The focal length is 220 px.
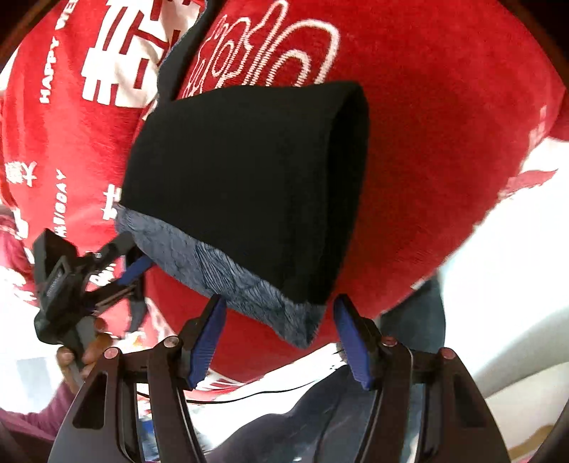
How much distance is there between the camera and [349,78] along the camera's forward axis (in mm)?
87

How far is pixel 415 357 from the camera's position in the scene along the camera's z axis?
0.06 metres

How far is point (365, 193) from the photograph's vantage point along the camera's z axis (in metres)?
0.10

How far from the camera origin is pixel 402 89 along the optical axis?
0.245 ft

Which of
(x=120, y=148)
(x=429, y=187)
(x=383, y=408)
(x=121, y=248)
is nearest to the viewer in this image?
(x=383, y=408)

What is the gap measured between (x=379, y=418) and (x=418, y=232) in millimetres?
88

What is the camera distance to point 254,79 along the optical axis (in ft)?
0.39

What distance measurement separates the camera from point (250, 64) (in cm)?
11.6

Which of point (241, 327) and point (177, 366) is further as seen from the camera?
point (241, 327)

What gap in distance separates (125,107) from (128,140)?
0.291ft

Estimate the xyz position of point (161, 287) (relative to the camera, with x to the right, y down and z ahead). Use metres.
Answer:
(-0.155, 0.059, 0.257)

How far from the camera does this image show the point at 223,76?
0.13 meters

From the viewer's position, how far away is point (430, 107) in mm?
71

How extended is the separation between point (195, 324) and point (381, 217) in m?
0.10

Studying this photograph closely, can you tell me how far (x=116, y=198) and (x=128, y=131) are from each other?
0.20 metres

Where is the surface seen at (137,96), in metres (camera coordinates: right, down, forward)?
(-0.313, -0.322, 0.325)

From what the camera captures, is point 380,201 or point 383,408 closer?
point 383,408
